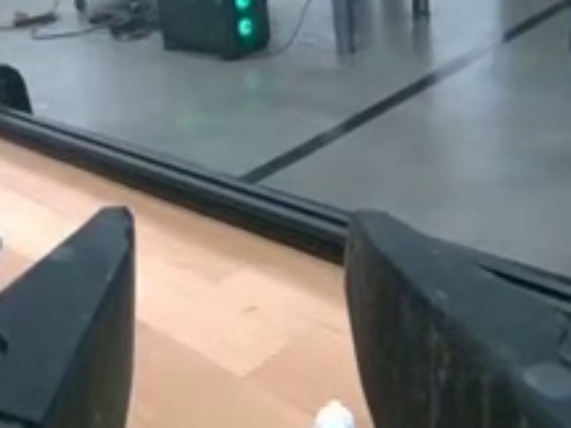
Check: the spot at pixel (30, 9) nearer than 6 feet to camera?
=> No
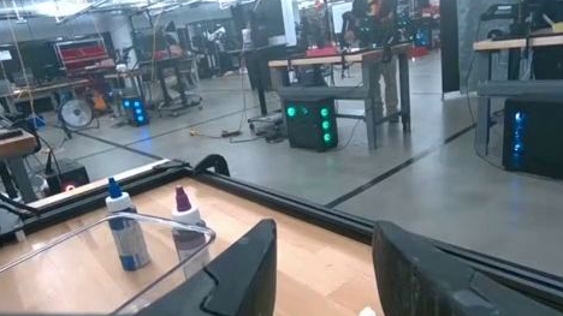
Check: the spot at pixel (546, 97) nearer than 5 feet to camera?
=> No
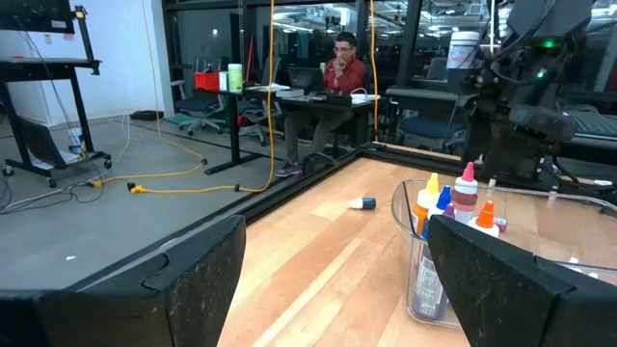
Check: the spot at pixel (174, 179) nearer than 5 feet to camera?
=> No
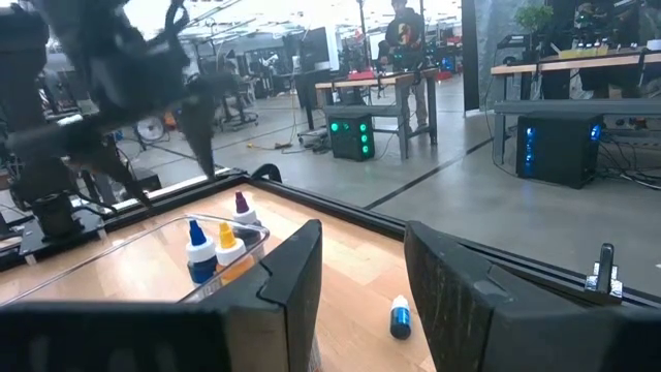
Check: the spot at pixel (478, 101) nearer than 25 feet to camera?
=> Yes
